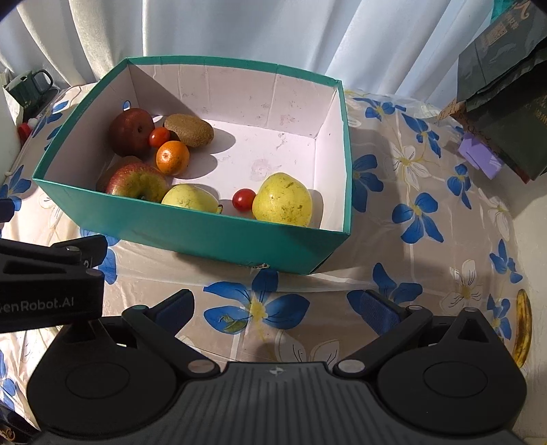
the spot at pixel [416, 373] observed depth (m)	0.05
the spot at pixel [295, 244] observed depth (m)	0.19
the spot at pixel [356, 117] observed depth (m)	0.39
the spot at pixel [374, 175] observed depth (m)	0.34
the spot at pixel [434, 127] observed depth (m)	0.44
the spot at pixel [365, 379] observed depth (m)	0.05
